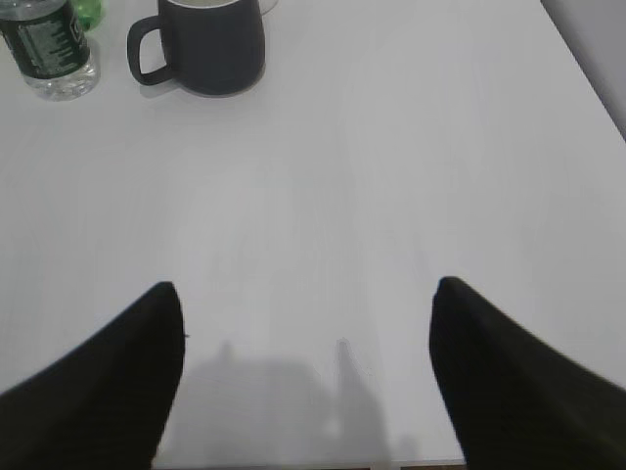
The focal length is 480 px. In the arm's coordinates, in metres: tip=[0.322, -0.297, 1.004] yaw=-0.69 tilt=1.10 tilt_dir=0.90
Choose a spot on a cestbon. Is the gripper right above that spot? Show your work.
Cestbon: at (47, 54)
Where the gripper would land: (318, 468)
Offset right in the picture ≈ -0.204 m
Offset up in the picture ≈ 0.283 m
Picture right, in the arm's axes = (cos(yaw), sin(yaw)) = (cos(-0.69), sin(-0.69)) = (0.771, -0.637)
Picture up, in the arm's axes = (-sin(yaw), cos(yaw)) = (0.637, 0.771)
Move = offset right * picture right + offset up * picture up = -0.204 * (0.771, -0.637) + 0.283 * (0.637, 0.771) = (0.023, 0.348) m
New position = tip + move = (0.322, -0.297) + (0.023, 0.348) = (0.345, 0.051) m
Distance to move = sqrt(0.023^2 + 0.348^2) = 0.349 m
Lined up (within 0.02 m)? 0.349 >= 0.02, so no
